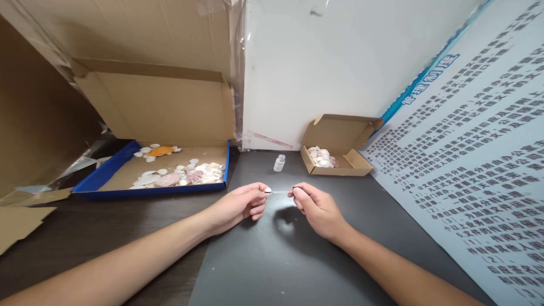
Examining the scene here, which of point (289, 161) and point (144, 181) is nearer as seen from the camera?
point (144, 181)

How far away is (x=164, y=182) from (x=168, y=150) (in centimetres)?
16.5

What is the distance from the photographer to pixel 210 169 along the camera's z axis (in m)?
0.331

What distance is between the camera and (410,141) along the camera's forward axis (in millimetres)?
336

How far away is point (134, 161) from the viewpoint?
356mm

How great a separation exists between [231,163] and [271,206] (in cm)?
18.9

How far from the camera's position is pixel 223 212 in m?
0.201

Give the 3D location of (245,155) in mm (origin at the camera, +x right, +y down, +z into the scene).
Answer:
(-84, 10, 433)

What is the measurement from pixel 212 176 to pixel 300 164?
0.255m

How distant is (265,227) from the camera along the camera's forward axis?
25.3cm

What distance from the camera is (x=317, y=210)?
20.7 centimetres

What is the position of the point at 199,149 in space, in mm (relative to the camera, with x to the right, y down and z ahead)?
(-238, -17, 439)

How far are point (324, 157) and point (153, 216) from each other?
39.9cm

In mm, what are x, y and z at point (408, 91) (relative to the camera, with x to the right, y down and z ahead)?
(338, -201, 348)

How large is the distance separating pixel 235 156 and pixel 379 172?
1.403 feet

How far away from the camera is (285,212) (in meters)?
0.283

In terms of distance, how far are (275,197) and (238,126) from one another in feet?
0.861

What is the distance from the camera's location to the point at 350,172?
398 mm

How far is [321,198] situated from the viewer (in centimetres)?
22.6
